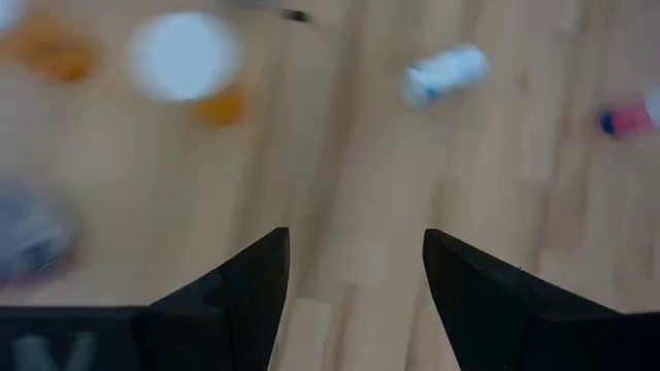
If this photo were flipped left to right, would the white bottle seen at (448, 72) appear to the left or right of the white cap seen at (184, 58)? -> Left
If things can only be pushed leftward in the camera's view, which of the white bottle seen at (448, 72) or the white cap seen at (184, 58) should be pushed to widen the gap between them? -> The white cap
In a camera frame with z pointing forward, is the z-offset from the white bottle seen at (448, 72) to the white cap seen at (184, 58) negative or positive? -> Negative
